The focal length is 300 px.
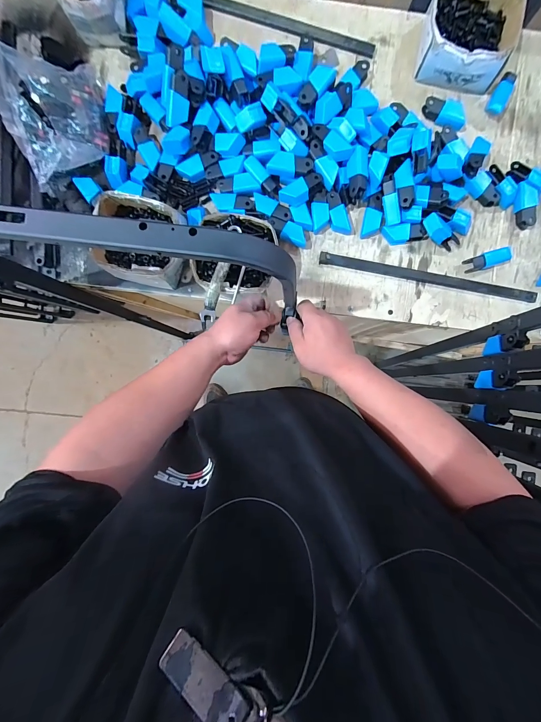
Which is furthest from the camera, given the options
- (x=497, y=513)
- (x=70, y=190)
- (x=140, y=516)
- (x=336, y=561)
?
(x=70, y=190)

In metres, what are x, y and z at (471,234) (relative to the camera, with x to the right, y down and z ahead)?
(0.424, -0.261, 0.599)

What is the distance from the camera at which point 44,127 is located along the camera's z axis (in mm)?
583

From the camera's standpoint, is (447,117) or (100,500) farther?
(447,117)

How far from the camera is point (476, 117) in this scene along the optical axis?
0.600 metres

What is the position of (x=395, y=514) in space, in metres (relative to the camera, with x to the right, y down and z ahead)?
(0.109, 0.133, 0.244)

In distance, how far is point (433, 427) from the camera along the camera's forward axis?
12.98 inches

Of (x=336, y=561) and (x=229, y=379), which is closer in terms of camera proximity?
(x=336, y=561)

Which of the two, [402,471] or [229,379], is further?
[229,379]

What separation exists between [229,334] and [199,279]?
0.617 feet

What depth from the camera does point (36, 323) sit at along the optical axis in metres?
1.453

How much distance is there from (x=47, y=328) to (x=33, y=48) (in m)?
1.084

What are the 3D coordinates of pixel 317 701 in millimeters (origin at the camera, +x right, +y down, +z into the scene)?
(24, 169, 142)

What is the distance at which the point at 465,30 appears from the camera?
58.0cm

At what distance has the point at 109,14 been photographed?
0.599m

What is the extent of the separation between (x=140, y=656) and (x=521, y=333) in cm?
59.7

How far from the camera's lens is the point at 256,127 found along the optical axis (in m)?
0.595

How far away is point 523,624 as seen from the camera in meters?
0.158

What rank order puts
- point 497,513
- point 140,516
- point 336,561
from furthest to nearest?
1. point 497,513
2. point 140,516
3. point 336,561

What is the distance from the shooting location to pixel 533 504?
0.280 meters

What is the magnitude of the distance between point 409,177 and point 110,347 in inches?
53.39

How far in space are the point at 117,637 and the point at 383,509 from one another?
19.7 cm

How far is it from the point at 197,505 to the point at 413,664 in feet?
0.526
